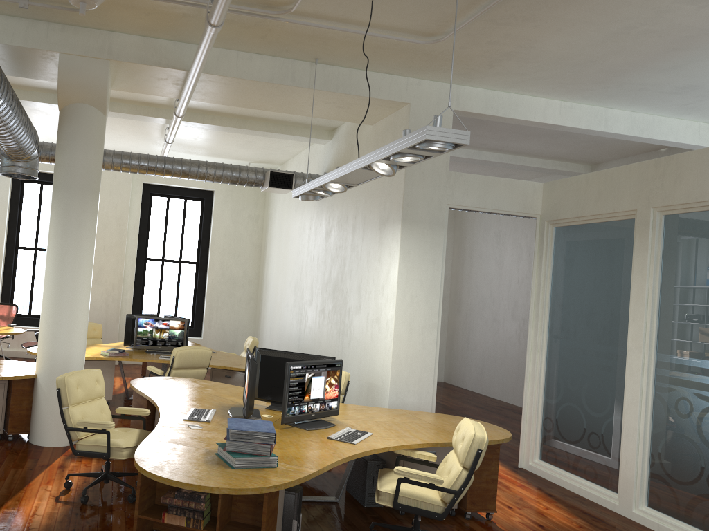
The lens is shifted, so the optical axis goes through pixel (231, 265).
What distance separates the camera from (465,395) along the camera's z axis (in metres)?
12.7

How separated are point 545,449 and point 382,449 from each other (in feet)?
11.4

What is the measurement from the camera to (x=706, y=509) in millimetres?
5127

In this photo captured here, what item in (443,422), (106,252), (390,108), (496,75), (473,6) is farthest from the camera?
(106,252)

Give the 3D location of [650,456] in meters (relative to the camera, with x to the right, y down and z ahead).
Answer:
(3.88, 1.78, 5.69)

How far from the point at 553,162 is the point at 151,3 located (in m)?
7.82

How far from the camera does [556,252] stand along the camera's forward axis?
7.15 m

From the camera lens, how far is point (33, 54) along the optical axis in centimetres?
648

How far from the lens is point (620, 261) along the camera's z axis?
624 centimetres

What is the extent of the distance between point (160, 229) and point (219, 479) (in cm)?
1789

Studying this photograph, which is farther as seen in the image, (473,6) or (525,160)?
(525,160)

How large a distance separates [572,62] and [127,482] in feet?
19.9

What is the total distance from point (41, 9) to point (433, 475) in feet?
17.9

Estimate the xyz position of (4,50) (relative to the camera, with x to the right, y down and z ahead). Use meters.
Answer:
(-2.39, -2.26, 6.45)

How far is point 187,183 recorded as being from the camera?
13532 millimetres

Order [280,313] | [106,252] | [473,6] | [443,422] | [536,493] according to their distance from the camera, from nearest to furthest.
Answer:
[473,6] < [443,422] < [536,493] < [280,313] < [106,252]

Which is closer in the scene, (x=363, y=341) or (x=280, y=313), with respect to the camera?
(x=363, y=341)

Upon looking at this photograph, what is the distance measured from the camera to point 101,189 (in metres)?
13.0

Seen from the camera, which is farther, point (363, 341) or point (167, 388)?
point (363, 341)

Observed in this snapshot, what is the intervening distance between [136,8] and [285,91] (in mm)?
1973

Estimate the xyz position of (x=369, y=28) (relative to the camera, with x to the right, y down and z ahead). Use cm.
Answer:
(132, -227, 588)

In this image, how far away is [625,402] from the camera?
5926 mm

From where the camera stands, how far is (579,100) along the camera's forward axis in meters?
7.38
